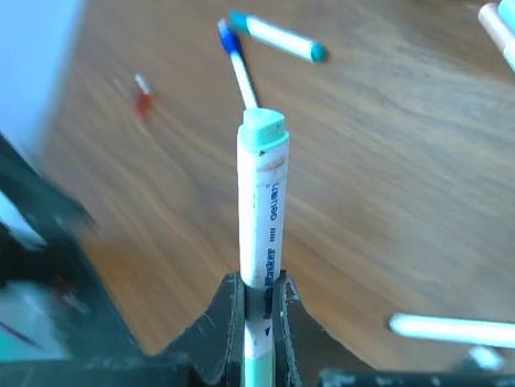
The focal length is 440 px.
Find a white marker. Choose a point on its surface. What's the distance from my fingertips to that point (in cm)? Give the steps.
Where the fingertips would meet: pixel (260, 282), depth ≈ 14.9 cm
White marker: pixel (261, 140), depth ≈ 10.2 cm
Ahead = object depth − fingertip depth = 10.2 − 14.9 = -4.7 cm
Right of the fingertips ≈ 0.1 cm
Down from the fingertips ≈ -3.9 cm
Total distance = √(ahead² + right² + down²) = √((-4.7)² + 0.1² + (-3.9)²) = 6.1 cm
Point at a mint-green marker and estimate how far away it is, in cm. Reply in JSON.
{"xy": [276, 37], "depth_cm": 36.6}
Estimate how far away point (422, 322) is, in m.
0.263
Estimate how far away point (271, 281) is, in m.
0.130
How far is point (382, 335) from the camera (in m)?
0.288
